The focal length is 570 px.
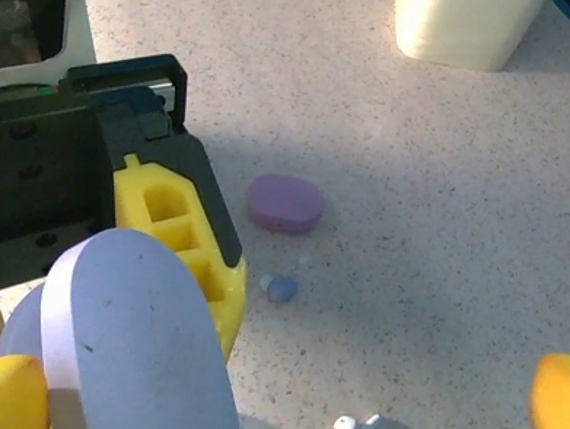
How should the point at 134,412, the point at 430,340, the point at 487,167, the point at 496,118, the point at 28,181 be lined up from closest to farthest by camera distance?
the point at 134,412, the point at 28,181, the point at 430,340, the point at 487,167, the point at 496,118

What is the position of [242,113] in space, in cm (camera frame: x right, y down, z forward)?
(-3.9, -9.3, 51.7)

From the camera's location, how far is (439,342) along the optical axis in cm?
42.5

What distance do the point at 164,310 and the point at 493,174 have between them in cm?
46.3

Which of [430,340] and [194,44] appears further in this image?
[194,44]

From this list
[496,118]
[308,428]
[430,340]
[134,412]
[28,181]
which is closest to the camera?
[134,412]

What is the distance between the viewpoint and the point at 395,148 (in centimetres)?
51.8

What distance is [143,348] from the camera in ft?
0.331

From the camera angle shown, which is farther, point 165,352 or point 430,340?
point 430,340

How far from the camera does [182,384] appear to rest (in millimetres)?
102

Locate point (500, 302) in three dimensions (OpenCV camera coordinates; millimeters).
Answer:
(167, 68, 447)

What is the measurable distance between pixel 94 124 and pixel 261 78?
15.84 inches

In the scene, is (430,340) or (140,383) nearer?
(140,383)

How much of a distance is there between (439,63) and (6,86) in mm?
504

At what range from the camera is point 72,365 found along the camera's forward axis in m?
0.093

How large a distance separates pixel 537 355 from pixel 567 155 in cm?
21.1

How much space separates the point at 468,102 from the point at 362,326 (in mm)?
266

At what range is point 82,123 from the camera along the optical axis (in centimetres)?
15.6

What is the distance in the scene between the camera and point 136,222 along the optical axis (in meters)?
0.142

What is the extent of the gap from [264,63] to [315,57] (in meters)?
0.053

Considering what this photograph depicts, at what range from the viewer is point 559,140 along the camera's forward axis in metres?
0.547

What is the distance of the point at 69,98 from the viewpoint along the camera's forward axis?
6.06 inches

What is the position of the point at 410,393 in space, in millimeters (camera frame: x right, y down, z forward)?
(86, 122, 402)
